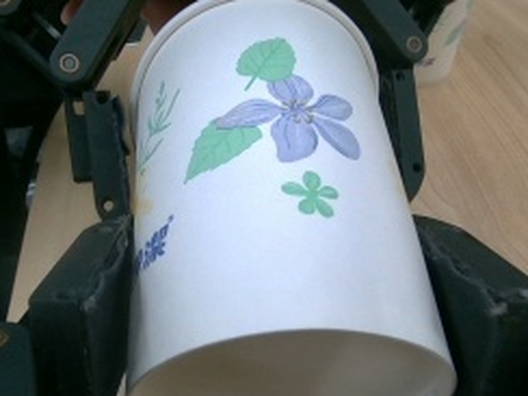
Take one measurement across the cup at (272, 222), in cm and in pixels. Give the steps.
Physical size ~ 5.1 cm
Edges: (135, 222), (412, 222)
Apparent size = 412 - 135 = 277 px
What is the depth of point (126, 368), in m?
0.081
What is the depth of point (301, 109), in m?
0.085
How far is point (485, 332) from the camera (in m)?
0.070
